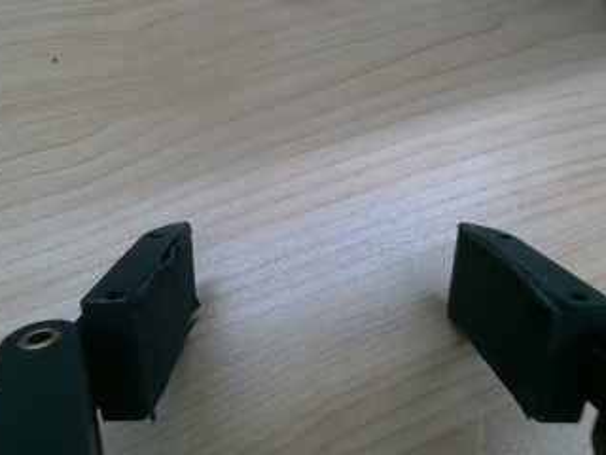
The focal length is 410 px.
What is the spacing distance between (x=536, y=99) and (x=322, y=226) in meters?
0.093

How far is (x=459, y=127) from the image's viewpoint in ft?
0.459

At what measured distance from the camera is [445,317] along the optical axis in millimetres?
107

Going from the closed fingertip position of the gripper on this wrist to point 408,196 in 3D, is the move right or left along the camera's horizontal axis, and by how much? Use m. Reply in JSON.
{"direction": "right", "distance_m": 0.028}

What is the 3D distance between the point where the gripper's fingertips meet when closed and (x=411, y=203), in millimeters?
34

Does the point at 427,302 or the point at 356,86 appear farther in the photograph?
the point at 356,86

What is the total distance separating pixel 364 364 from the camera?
10.1 centimetres

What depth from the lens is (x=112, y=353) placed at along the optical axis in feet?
0.209

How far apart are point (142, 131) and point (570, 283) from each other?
0.124 meters

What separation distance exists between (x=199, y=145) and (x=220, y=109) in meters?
0.017

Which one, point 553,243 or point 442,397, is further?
point 553,243

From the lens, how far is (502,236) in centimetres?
8.5

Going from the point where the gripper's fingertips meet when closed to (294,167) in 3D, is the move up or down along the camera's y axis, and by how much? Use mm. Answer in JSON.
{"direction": "up", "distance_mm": 26}

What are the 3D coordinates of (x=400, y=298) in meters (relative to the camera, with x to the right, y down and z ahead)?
(0.026, 0.019, 0.110)

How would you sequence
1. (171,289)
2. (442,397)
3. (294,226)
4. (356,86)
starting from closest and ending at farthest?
(171,289)
(442,397)
(294,226)
(356,86)

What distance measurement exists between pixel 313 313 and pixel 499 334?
4.4 cm

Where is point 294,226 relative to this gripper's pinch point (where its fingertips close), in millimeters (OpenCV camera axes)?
(-6, -8, 5)

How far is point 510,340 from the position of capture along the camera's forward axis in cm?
7.4

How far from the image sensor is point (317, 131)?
0.137 meters

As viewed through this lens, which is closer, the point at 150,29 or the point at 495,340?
the point at 495,340

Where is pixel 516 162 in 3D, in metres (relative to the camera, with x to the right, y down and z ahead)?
(0.067, -0.021, 0.133)

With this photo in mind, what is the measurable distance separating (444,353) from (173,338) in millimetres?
65

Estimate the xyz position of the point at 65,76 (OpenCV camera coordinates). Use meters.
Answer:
(-0.087, -0.055, 0.146)

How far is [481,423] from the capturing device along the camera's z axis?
9.5 cm

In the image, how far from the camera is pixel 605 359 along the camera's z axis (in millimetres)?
64

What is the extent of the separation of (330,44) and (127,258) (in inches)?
4.80

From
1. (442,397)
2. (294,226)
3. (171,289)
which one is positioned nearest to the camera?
(171,289)
